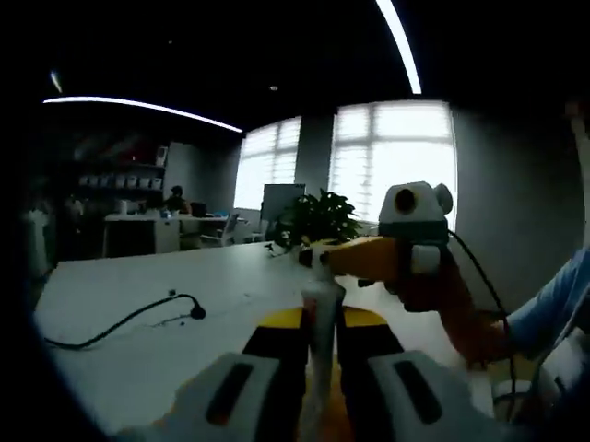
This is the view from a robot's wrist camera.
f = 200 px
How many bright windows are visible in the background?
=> Two
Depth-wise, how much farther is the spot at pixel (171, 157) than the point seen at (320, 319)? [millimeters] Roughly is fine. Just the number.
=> 3577
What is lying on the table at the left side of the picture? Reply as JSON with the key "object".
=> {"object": "black cable"}
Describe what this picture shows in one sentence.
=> In a dim office, a gripper in the foreground holds a whitish object over a white table, while a person on the right holds another device with a yellow-orange tip toward it.
